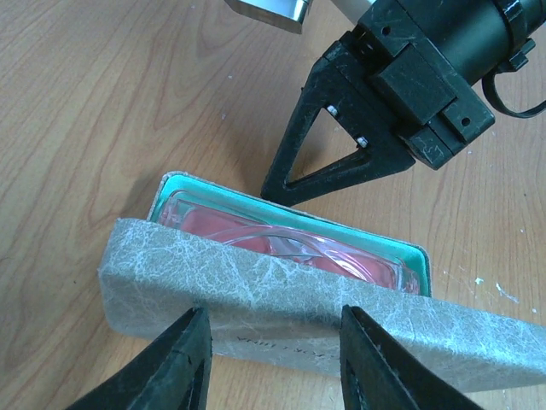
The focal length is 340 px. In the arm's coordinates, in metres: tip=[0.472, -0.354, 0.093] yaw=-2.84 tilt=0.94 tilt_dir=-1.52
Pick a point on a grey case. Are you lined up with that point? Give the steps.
Grey case: at (281, 310)
Where the gripper would land if it went straight down: (274, 328)
Offset right in the image ≈ 0.000 m
Offset up in the image ≈ 0.004 m
Image right, in the arm's axes = (cos(yaw), sin(yaw)) = (cos(-2.84), sin(-2.84)) = (-0.955, -0.297)
Image up, in the arm's axes = (-sin(yaw), cos(yaw)) = (0.297, -0.955)
Move = offset right · image right + offset up · image up = 0.000 · (-0.955, -0.297) + 0.004 · (0.297, -0.955) = (0.001, -0.004) m
Goal = tip + move = (0.472, -0.354) + (0.001, -0.004) = (0.473, -0.358) m
Length of the move = √(0.001² + (-0.004)²) = 0.004 m
Lined up (within 0.02 m)? 0.004 < 0.02, so yes
